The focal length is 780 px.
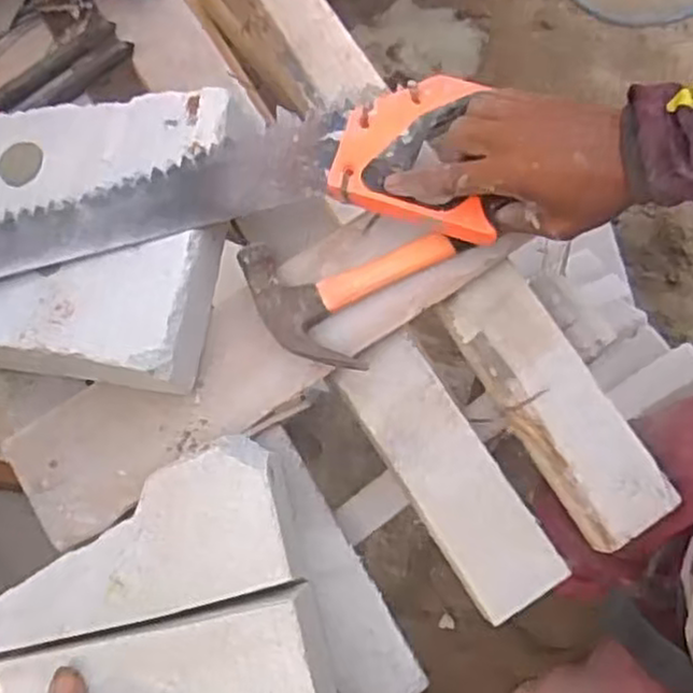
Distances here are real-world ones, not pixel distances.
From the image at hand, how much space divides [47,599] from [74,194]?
273mm

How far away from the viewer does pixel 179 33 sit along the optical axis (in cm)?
66.7

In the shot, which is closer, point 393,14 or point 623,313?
point 623,313

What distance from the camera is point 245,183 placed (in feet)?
1.77

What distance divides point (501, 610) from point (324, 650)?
0.422 ft

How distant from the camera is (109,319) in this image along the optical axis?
1.709 ft

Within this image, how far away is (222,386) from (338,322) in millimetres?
100

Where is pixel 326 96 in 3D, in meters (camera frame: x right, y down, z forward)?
(-0.017, -0.211, 0.654)

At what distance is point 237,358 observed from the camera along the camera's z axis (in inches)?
23.51

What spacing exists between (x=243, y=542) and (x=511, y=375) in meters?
0.23

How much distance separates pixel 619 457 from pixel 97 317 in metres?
0.38

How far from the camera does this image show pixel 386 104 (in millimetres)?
549

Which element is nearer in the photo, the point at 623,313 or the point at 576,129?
the point at 576,129

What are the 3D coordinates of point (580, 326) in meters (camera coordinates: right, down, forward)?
(0.196, -0.017, 0.654)

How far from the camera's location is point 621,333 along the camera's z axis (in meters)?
1.41

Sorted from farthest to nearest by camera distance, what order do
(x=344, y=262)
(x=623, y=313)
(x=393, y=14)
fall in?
(x=393, y=14)
(x=623, y=313)
(x=344, y=262)

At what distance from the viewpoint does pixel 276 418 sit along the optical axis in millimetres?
587

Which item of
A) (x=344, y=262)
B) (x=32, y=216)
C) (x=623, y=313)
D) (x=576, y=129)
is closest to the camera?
(x=576, y=129)

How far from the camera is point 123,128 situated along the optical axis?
562 mm

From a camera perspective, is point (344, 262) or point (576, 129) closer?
point (576, 129)

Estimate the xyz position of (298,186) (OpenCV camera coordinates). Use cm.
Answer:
(-3.4, -11.2, 54.8)

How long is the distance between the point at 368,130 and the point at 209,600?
0.33 metres

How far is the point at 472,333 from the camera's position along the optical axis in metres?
0.60
